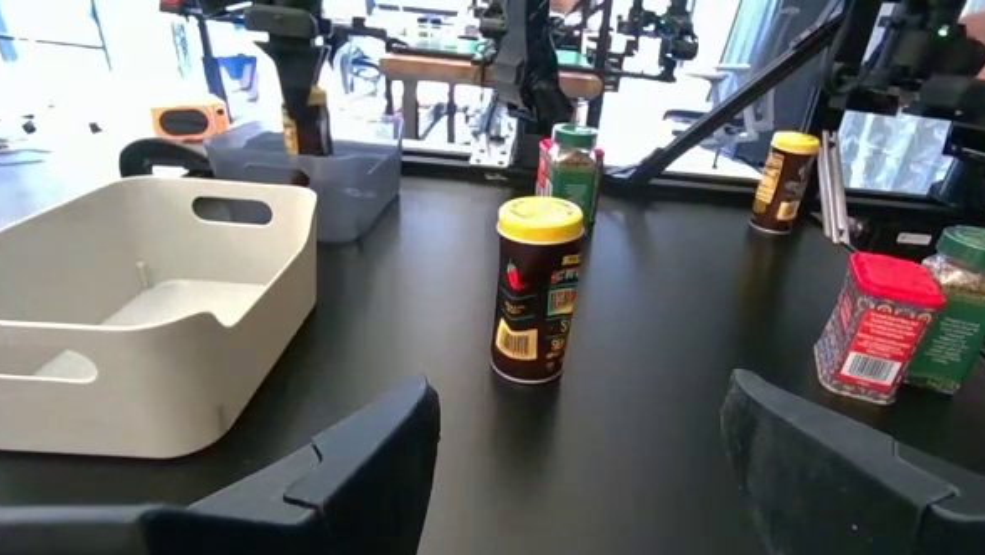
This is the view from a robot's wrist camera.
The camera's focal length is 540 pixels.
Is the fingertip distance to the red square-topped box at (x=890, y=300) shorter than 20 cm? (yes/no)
no
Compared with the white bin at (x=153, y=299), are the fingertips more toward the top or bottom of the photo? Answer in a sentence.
The fingertips are nearer the bottom of the photo than the white bin at (x=153, y=299).
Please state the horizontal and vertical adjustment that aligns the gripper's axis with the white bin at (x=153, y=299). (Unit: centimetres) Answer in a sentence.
Aligning the claw with the white bin at (x=153, y=299) in the gripper's frame takes 29.8 cm to the left and 7.9 cm down.
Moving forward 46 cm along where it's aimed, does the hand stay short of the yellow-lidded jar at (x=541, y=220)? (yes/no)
no
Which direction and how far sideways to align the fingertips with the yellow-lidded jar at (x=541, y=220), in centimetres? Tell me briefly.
From here, 0.4 cm to the left.
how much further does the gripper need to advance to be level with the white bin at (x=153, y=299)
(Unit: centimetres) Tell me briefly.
Looks like 29.0 cm.
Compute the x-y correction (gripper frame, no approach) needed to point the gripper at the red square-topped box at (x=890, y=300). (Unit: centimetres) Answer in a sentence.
To line the gripper up with the red square-topped box at (x=890, y=300) in its own frame, it should move 21.1 cm to the right and 5.4 cm down.
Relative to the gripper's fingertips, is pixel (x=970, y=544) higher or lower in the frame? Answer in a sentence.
Pixel (x=970, y=544) is lower in the frame.
